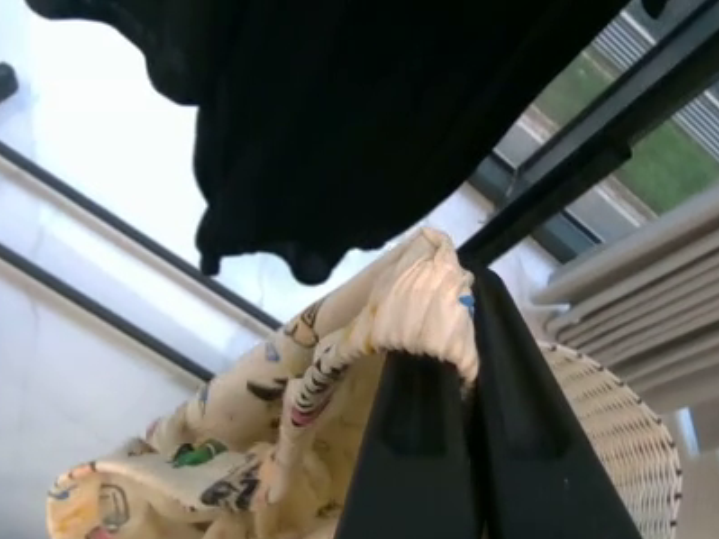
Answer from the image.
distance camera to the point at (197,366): 99.8 cm
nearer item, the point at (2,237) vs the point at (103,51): The point at (2,237)
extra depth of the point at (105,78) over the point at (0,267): 19.9 cm
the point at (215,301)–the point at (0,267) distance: 33.1 cm
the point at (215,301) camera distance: 105.9 cm
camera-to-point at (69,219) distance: 101.9 cm
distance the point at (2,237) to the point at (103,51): 42.7 cm
